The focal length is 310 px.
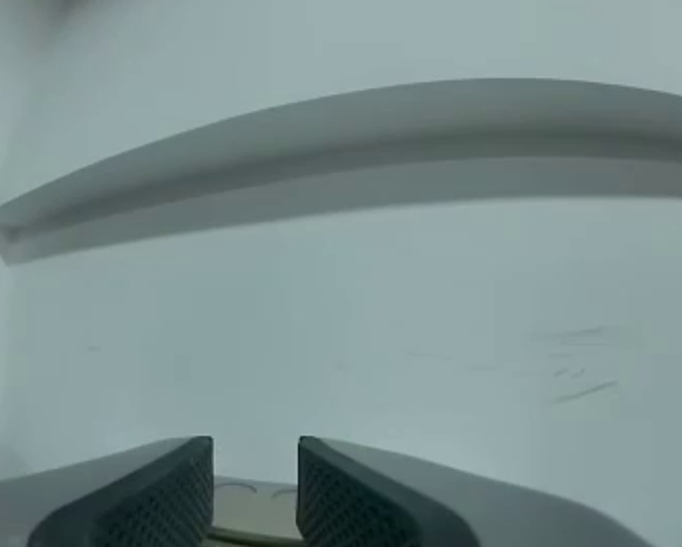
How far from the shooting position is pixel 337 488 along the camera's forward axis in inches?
3.20

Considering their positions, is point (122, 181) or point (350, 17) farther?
point (122, 181)

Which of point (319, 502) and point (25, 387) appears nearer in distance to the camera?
point (319, 502)

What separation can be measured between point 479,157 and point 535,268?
25.6cm

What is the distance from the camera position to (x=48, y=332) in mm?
649

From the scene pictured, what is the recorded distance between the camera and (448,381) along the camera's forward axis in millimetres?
546

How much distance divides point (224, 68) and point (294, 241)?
0.430 meters

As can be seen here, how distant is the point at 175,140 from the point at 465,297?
67.2 cm

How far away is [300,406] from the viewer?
1.815 feet

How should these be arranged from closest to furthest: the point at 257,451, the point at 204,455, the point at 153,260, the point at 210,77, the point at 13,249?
the point at 204,455 < the point at 257,451 < the point at 210,77 < the point at 153,260 < the point at 13,249

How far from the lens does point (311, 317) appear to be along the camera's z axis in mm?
598

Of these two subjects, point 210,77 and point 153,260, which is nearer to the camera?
point 210,77

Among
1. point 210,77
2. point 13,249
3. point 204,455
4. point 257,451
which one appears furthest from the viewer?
point 13,249

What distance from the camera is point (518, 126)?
63.8cm

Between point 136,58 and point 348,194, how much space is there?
2.478 ft

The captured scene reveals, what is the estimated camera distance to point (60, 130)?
2.117ft

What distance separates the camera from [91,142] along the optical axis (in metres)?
0.601

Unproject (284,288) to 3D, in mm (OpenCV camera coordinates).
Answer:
(-113, 31, 619)

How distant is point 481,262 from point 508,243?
0.069m

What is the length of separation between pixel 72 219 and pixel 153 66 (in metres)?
0.552

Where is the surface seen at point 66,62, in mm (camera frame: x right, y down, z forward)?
(-1024, -884, 776)

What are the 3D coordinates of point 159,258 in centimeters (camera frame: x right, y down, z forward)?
(-44.3, -4.2, 67.0)

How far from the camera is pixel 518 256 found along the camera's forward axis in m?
0.595
